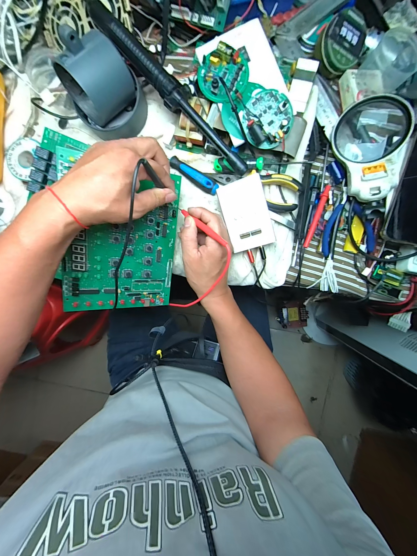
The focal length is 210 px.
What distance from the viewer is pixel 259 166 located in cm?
33.0

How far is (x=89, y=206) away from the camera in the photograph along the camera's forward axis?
218 mm

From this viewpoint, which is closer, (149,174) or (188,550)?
(188,550)

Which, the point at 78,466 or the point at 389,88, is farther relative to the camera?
the point at 389,88

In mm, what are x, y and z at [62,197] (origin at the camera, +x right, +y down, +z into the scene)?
(-144, -80, 209)

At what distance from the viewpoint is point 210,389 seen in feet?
1.196

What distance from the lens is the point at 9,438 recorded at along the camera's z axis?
3.498ft

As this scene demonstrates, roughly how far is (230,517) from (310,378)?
101.3cm

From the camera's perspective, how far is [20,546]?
0.151m

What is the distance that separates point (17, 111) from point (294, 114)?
1.546 ft

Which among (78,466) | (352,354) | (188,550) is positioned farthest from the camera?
(352,354)

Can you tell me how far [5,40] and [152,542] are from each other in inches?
25.28

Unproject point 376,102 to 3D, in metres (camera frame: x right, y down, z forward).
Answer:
(0.243, -0.255, 0.307)

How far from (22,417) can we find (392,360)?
1646 millimetres

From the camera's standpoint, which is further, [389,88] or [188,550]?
[389,88]

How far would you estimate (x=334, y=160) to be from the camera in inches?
13.71

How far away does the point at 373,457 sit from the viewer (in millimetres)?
981

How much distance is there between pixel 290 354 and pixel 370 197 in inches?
34.58

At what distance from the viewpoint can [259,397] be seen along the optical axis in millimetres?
327

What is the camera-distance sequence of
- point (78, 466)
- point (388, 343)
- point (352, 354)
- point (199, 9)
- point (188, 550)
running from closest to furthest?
point (188, 550) < point (78, 466) < point (199, 9) < point (388, 343) < point (352, 354)

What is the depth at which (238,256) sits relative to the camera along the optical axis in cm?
35.9

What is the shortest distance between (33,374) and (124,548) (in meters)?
1.373

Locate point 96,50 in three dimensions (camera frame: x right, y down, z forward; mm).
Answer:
(-142, -289, 269)
